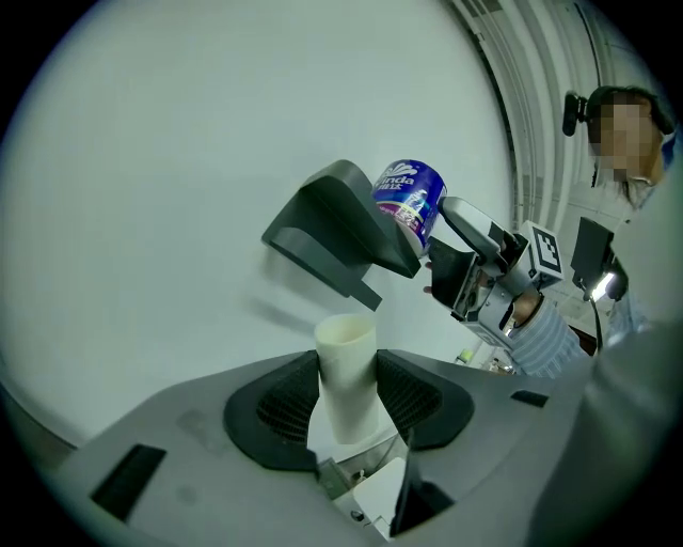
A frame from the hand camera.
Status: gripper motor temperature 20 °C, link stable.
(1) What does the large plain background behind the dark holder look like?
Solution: It is a plain, smooth, pale surface.
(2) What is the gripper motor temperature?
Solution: 20 °C
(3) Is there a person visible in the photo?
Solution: Yes, a person is visible on the right side.
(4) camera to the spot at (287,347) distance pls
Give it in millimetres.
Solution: roughly 242 mm
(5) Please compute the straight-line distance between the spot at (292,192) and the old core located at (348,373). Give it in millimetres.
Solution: roughly 191 mm
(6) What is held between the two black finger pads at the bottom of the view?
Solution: A white, hollow-looking tube is held between the two black finger pads.
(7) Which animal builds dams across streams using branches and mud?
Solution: Beavers build dams across streams using branches and mud.
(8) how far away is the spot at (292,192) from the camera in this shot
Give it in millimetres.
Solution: roughly 177 mm
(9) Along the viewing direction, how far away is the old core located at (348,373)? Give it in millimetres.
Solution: roughly 84 mm
